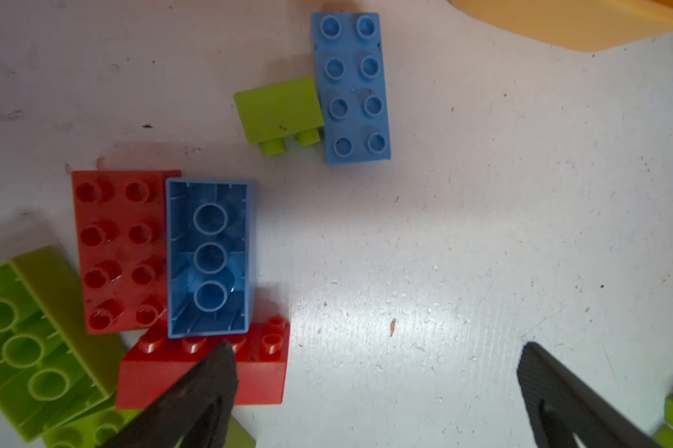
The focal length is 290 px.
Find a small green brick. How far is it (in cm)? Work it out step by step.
Pixel: (278, 113)
Edges: (242, 127), (320, 108)
Apparent size = sqrt((320 - 242)^2 + (127 - 108)^2) = 80 px
Real size: about 3.2 cm
Depth = focal length * real size / apparent size = 290 * 3.2 / 80 = 11.6 cm
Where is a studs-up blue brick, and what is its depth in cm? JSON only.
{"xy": [351, 87], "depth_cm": 13.7}
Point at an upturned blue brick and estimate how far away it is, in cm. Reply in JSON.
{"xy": [210, 255], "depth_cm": 12.9}
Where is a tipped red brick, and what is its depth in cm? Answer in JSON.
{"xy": [261, 373], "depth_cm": 12.8}
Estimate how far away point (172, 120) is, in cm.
13.7
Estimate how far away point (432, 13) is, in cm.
16.2
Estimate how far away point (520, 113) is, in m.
0.182
